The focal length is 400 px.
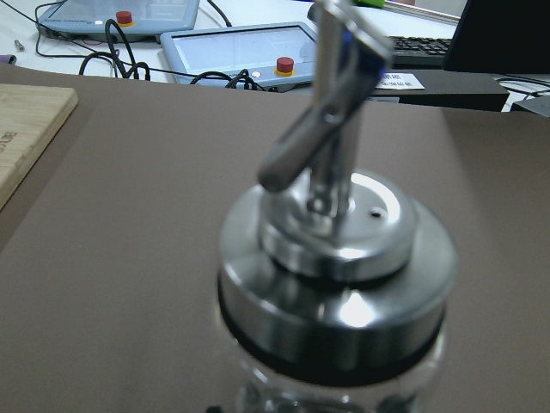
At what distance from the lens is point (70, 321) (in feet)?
0.80

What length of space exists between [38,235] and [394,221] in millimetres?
256

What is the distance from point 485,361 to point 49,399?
25.2 cm

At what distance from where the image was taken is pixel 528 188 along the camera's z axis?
1.219 feet

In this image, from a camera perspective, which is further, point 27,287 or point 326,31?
point 27,287

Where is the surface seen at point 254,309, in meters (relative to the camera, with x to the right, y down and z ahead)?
(-0.008, 0.041, 0.156)

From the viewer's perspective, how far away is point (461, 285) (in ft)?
0.94

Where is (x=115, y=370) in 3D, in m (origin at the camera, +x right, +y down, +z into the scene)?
(-0.091, 0.093, 0.225)

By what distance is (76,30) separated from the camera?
2.452ft

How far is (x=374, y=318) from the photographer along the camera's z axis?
0.15m

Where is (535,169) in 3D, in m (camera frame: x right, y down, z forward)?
(0.257, -0.035, 0.393)

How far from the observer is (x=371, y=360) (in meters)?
0.15

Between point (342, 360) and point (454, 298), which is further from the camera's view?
point (454, 298)

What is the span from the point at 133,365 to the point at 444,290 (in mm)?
174

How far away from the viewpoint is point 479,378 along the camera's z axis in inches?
9.31

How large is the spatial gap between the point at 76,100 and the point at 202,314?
11.34 inches

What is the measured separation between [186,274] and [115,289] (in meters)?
0.05

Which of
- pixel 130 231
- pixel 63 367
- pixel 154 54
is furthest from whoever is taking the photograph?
pixel 154 54

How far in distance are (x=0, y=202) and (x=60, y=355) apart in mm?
143

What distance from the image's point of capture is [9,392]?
0.21m

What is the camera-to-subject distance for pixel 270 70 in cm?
66.2

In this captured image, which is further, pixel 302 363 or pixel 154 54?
pixel 154 54

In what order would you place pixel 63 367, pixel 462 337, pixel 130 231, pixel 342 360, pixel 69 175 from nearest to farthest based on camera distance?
pixel 342 360
pixel 63 367
pixel 462 337
pixel 130 231
pixel 69 175
